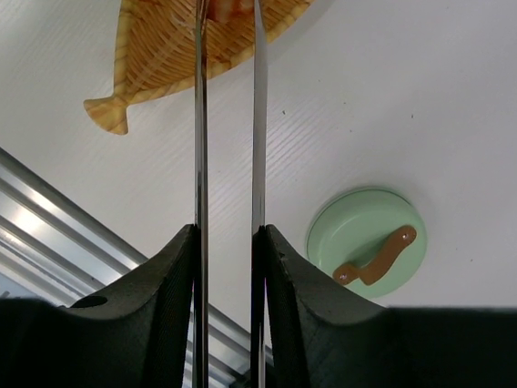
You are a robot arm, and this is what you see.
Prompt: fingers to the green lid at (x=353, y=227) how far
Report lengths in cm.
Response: approximately 18.8 centimeters

